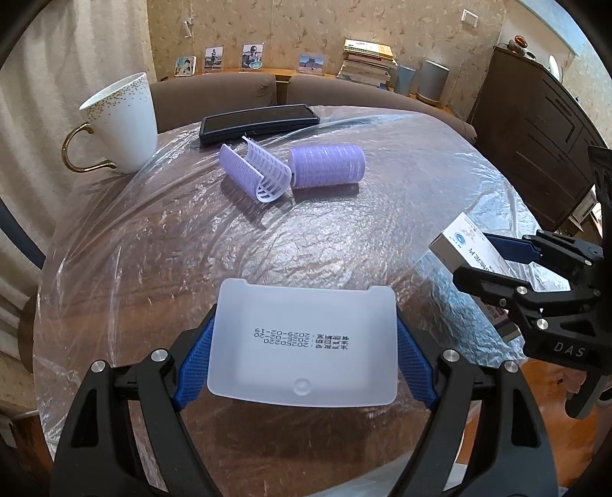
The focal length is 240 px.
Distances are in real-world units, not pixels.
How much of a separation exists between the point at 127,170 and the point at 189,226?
0.150 m

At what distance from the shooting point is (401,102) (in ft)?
2.909

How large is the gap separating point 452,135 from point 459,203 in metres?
0.229

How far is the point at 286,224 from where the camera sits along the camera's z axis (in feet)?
0.649

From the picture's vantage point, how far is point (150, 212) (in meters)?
0.197

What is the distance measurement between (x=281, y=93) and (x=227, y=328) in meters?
1.310

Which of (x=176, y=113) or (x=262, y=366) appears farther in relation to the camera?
(x=176, y=113)

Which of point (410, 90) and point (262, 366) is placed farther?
point (410, 90)

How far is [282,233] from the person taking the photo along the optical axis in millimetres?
192

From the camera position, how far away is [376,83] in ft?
3.072

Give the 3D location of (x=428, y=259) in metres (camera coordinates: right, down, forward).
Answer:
(0.110, 0.010, 0.186)

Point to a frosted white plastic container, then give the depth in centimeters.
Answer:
[302,340], 9.1 centimeters

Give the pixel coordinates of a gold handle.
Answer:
(64, 150)

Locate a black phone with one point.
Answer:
(260, 122)

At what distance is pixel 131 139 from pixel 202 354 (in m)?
0.256

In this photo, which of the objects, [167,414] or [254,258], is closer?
[167,414]

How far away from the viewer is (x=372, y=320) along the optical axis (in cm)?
9.6

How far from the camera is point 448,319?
0.512 ft

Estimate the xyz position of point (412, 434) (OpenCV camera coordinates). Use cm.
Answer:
(7.3, 12.5, 10.8)

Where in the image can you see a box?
[465, 242]

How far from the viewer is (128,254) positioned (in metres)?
0.170
